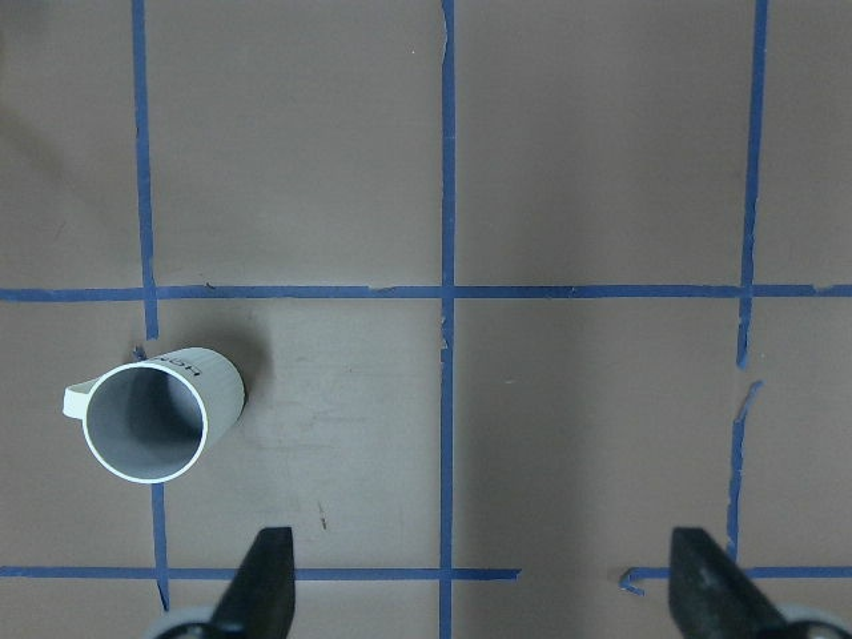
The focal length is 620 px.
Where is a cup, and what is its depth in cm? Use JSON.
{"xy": [152, 413], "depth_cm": 49.8}
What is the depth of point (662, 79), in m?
0.48
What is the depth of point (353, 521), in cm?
51.9
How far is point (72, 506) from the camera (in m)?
0.52
